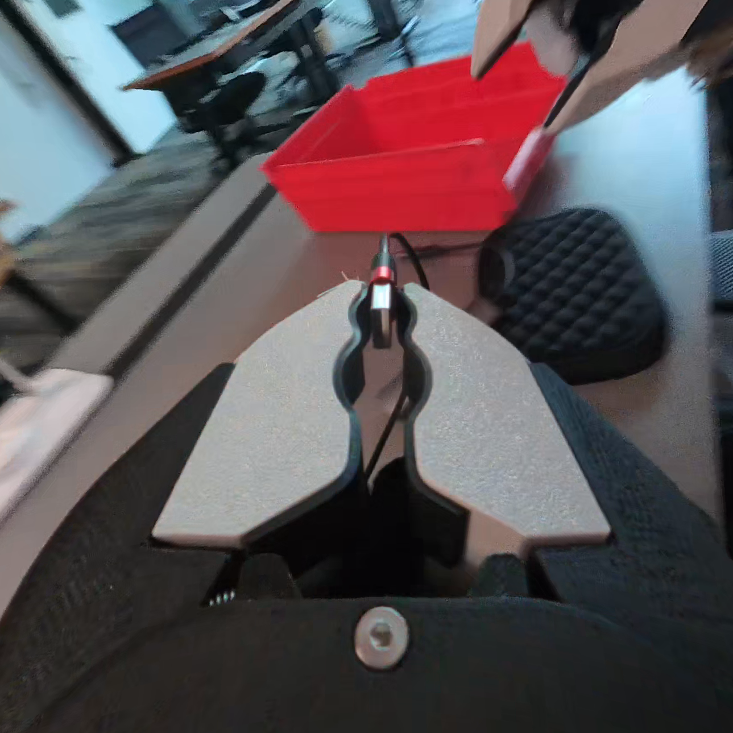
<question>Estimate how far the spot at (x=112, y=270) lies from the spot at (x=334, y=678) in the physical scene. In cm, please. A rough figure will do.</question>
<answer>325cm</answer>
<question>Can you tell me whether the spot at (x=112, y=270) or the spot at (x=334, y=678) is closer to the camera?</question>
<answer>the spot at (x=334, y=678)</answer>
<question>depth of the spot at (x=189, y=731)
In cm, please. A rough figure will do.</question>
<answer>5cm</answer>
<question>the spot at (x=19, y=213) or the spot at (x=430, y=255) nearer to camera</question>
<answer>the spot at (x=430, y=255)</answer>
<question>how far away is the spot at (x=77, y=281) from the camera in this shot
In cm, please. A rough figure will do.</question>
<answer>295cm</answer>
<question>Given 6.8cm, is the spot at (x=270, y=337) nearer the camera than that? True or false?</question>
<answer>false</answer>
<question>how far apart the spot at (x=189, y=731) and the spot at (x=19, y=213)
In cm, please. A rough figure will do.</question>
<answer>519cm</answer>
